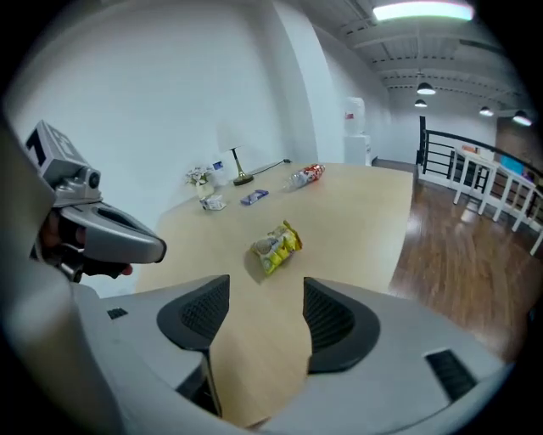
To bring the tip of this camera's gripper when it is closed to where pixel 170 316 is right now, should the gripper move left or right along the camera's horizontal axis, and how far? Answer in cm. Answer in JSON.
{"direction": "left", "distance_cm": 3.6}

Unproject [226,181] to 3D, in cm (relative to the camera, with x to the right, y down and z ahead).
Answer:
(-28.7, -24.3, 84.7)

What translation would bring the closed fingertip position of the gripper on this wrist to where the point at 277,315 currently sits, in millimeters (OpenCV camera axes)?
(20, 81, 41)

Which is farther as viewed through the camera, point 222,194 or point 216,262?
point 222,194

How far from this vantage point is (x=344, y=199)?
0.338m

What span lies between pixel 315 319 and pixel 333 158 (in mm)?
1485

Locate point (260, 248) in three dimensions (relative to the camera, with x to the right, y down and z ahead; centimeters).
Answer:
(-1.4, 5.9, 23.1)

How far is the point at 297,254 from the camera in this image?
22.8 cm

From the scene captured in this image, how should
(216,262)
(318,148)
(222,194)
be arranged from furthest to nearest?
(318,148) > (222,194) > (216,262)

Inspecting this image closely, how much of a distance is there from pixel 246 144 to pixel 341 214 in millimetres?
905

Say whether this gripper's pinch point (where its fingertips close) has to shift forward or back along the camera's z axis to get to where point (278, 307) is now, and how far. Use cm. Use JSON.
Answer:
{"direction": "forward", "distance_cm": 5.1}

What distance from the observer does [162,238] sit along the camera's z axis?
0.422 m

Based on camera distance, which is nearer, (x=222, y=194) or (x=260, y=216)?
(x=260, y=216)

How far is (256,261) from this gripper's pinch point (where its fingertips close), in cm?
13.8

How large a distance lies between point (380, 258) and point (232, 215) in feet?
1.354

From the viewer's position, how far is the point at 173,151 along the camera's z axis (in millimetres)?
659

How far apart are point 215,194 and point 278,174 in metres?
0.383

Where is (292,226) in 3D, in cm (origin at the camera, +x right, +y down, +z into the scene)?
(5.9, 2.4, 30.1)

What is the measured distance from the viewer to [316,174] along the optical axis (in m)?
0.473

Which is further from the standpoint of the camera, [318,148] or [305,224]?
[318,148]

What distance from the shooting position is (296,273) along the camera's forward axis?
19.7cm

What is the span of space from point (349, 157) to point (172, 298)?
1.858 meters

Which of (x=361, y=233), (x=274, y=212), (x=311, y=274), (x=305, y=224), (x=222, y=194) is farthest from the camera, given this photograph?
(x=222, y=194)

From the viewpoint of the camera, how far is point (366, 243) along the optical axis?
0.201 metres

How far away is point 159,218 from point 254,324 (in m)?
0.939

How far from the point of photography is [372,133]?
2437 millimetres

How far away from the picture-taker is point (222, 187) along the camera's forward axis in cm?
80.0
